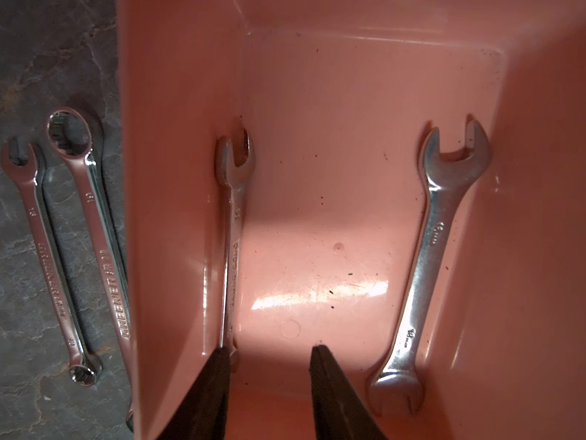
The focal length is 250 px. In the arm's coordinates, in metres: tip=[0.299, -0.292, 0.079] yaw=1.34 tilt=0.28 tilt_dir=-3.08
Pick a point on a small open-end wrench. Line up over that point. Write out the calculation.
Small open-end wrench: at (396, 390)
Where the gripper would land: (278, 282)
Offset right in the picture ≈ 0.076 m
Offset up in the picture ≈ -0.066 m
Picture right, in the arm's axes = (cos(yaw), sin(yaw)) = (cos(1.34), sin(1.34)) = (0.229, 0.973)
Picture up, in the arm's axes = (-sin(yaw), cos(yaw)) = (-0.973, 0.229)
Move = offset right × picture right + offset up × picture up = 0.076 × (0.229, 0.973) + (-0.066) × (-0.973, 0.229) = (0.082, 0.059) m
Target = tip + move = (0.299, -0.292) + (0.082, 0.059) = (0.381, -0.233) m
Distance to move = √(0.082² + 0.059²) = 0.101 m
Lined up already (within 0.02 m)? 0.101 ≥ 0.02, so no
